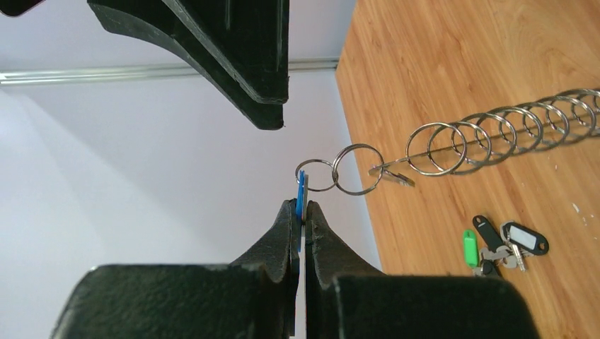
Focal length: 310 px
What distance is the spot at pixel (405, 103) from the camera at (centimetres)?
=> ~53.2 centimetres
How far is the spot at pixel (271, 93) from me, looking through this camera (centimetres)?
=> ~12.4 centimetres
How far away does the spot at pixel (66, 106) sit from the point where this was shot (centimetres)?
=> ~80.7 centimetres
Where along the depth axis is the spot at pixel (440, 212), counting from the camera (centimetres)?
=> ~45.9 centimetres
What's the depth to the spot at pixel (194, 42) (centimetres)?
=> ~15.4 centimetres
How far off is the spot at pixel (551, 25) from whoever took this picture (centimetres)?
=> ~26.7 centimetres
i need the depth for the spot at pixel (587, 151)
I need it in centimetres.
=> ~24.7 centimetres
